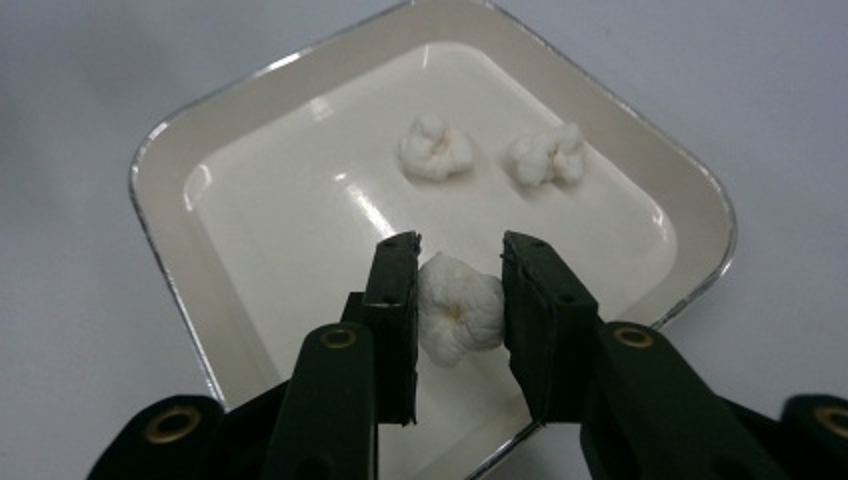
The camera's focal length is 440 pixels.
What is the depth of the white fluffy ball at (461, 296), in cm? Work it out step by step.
Physical size ≈ 2.0 cm
Endpoints: (461, 261), (461, 359)
Apparent size = 359 - 261 = 98 px
Depth = focal length * physical size / apparent size = 440 * 2.0 / 98 = 9.0 cm
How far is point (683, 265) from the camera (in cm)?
12.9
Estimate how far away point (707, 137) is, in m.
0.159
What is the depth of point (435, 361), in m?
0.088
